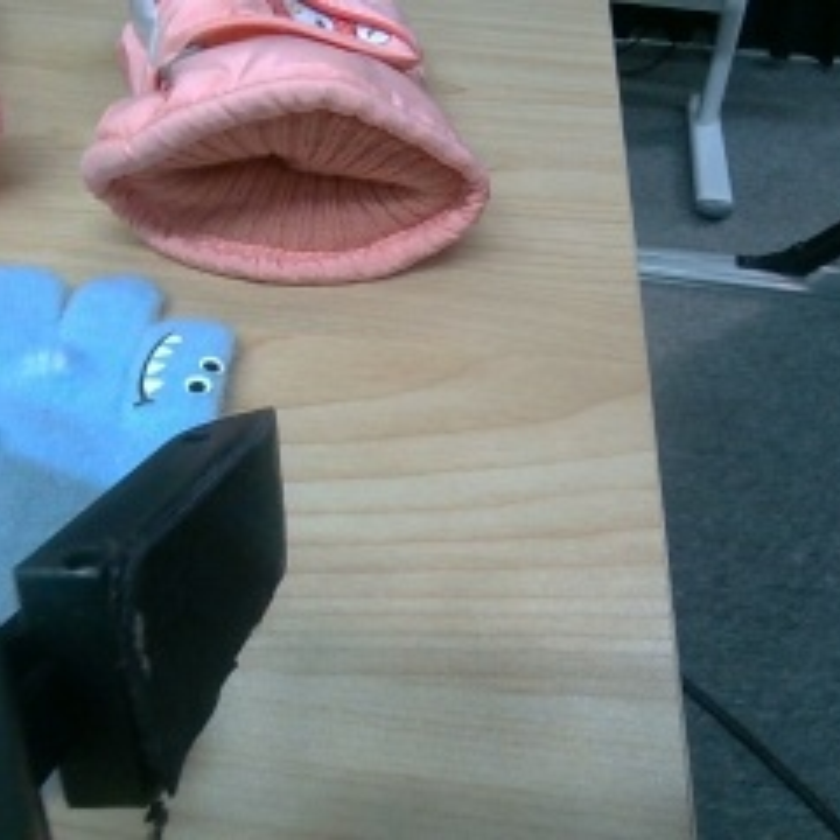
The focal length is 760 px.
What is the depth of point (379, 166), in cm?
18.8
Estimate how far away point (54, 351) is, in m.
0.162
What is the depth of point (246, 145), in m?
0.177
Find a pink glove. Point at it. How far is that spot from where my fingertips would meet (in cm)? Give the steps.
Where the fingertips would meet: pixel (573, 463), depth ≈ 11.2 cm
Pink glove: pixel (281, 162), depth ≈ 19.3 cm
Ahead = object depth - fingertip depth = 19.3 - 11.2 = 8.1 cm
Right of the fingertips ≈ -6.8 cm
Down from the fingertips ≈ -7.2 cm
Straight-line distance = √(ahead² + right² + down²) = √(8.1² + (-6.8)² + (-7.2)²) = 12.8 cm
